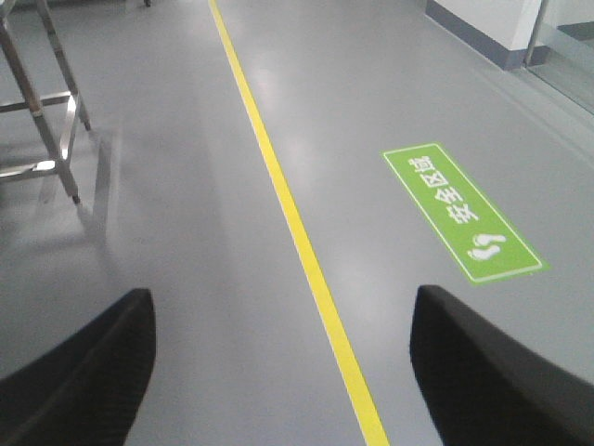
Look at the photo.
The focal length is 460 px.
Query: Point column 575, row 19 is it farther from camera than point column 548, row 373?
Result: Yes.
Query: Hey, which is nearer the camera, point column 550, row 116 or point column 508, row 205?
Result: point column 508, row 205
Query: Tell me whether point column 497, row 129 is closer to the camera than point column 578, row 299.
Result: No.
Query: How far into the scene is point column 113, row 395, counting from the camera? [m] Number only.
Result: 0.09
Query: I'm wondering how far point column 578, row 299 is from point column 575, row 19. [m] Number only.
Result: 1.48
